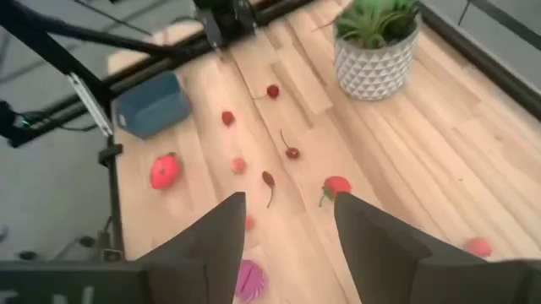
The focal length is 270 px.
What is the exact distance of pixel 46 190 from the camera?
1.762 meters

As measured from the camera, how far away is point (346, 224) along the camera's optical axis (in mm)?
94

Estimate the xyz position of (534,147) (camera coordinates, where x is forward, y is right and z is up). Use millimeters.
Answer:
(407, 399, 11)

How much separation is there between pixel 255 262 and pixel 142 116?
1.383 feet

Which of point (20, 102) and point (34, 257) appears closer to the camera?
point (34, 257)

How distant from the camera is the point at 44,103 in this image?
2.202m

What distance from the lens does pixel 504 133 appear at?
0.426 metres

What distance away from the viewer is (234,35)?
2.182 ft

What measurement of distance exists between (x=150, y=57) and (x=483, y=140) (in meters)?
0.742

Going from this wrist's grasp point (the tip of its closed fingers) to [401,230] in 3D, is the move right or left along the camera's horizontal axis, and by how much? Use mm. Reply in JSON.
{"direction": "right", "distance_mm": 24}

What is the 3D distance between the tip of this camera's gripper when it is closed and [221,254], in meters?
0.047

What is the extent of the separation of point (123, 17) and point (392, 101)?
2.873 meters

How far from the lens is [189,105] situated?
615 millimetres

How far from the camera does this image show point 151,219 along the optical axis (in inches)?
20.34

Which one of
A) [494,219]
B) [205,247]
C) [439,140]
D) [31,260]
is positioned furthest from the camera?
[31,260]

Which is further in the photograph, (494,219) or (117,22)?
(117,22)

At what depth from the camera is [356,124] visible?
0.498 metres

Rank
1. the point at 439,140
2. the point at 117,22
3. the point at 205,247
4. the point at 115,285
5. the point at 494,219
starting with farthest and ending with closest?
the point at 117,22 > the point at 439,140 > the point at 494,219 > the point at 205,247 > the point at 115,285

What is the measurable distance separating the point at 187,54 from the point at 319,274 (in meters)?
0.576

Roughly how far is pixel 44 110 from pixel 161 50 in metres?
0.370

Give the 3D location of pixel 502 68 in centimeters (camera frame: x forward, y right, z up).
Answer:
(45.9, 39.6, 14.5)

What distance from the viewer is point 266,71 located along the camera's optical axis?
0.613 meters

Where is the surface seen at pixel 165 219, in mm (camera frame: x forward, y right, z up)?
(508, -192, -122)

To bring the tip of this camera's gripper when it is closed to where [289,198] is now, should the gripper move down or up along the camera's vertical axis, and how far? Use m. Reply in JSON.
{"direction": "down", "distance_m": 0.056}

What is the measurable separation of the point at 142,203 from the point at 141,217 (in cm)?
2.7

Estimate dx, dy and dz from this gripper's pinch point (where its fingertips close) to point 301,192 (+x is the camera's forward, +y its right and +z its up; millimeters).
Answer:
(357, 45, -47)

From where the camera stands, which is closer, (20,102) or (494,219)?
(494,219)
